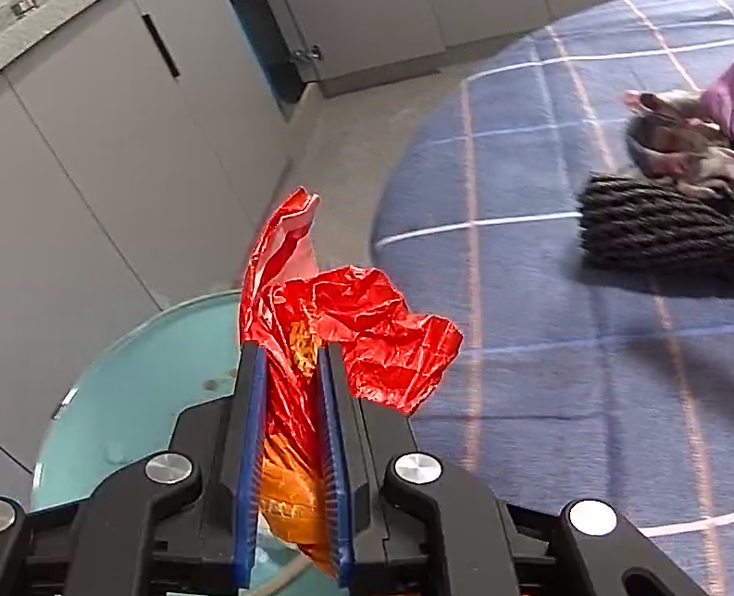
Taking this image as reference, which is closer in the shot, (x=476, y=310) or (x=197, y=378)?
(x=476, y=310)

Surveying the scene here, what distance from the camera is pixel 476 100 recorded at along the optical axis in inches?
16.17

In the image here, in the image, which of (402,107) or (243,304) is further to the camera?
(402,107)

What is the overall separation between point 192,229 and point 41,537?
1.096m

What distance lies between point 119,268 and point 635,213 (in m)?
0.842

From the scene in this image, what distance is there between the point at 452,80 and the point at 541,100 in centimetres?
149.2

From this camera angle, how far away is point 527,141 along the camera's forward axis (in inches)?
14.10

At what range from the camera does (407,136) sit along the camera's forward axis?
1.613 meters

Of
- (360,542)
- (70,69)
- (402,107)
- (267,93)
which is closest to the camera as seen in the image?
(360,542)

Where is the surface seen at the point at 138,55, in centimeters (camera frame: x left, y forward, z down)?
(42.8, 94.9, -45.4)

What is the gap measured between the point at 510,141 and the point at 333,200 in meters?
1.154

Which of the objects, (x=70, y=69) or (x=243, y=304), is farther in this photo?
(x=70, y=69)

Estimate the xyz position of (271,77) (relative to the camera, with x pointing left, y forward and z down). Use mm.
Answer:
(306, 1768, -726)

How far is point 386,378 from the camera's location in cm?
14.4

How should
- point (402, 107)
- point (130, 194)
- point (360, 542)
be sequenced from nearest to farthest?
point (360, 542)
point (130, 194)
point (402, 107)

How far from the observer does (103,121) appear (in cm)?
85.7

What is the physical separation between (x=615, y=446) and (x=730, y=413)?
51 mm

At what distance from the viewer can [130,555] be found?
62 mm

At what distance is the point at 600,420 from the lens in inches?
8.21

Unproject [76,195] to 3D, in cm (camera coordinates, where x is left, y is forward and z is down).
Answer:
(44.9, 79.4, -15.1)

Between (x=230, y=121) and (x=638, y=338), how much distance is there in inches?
47.92

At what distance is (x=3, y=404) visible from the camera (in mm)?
639

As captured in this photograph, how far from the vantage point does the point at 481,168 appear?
35.0 cm
